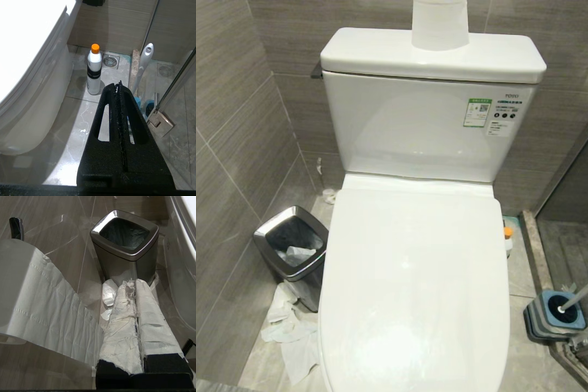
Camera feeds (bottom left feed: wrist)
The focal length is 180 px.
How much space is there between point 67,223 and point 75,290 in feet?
0.643

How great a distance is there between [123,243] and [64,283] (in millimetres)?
559

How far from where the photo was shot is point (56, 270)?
0.810 ft

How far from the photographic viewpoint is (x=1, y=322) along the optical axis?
16.6cm

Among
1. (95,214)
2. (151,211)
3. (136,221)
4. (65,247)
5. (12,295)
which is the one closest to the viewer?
(12,295)

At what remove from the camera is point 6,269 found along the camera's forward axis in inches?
7.38

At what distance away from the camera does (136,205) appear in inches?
39.10

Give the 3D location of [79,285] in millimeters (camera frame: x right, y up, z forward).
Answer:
(-60, 27, 604)

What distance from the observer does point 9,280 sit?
0.601 ft

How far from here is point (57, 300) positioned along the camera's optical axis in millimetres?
246

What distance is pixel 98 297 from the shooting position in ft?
2.731

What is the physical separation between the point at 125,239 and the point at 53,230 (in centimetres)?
39.2

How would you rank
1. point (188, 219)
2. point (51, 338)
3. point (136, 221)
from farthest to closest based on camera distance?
point (136, 221)
point (188, 219)
point (51, 338)

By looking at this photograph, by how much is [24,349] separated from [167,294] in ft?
2.164

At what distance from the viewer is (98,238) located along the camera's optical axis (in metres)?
0.649

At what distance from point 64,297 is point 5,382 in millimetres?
163

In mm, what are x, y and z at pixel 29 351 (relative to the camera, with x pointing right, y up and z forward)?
(-127, -107, 340)

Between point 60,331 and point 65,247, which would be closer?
point 60,331

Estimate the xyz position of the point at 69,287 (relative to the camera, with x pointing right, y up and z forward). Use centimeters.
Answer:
(-4.4, 1.0, 28.2)

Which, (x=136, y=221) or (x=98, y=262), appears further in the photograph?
(x=98, y=262)

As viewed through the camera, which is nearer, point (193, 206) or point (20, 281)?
point (20, 281)

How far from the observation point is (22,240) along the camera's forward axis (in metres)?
0.217
